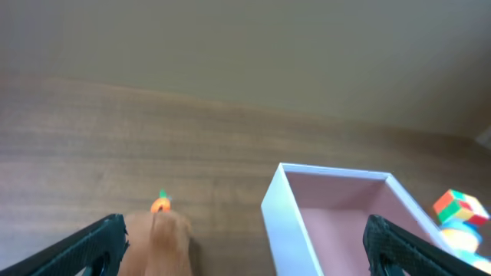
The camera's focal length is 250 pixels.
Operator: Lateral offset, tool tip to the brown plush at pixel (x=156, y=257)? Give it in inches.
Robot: 2.9 inches left
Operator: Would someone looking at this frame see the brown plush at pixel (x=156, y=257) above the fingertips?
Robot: no
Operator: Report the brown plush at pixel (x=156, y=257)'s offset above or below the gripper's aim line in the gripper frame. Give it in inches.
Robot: 4.2 inches down
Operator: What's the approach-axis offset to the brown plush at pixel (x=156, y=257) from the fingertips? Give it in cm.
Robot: 7.0 centimetres
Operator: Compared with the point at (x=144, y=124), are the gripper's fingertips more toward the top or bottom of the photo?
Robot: bottom
